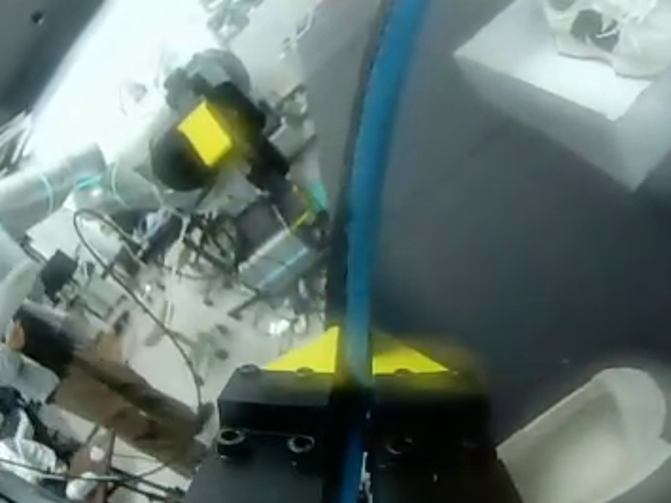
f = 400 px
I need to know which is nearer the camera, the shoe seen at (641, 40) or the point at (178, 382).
The shoe seen at (641, 40)

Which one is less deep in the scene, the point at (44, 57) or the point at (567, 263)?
The point at (567, 263)

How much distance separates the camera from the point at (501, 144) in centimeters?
53.4 cm

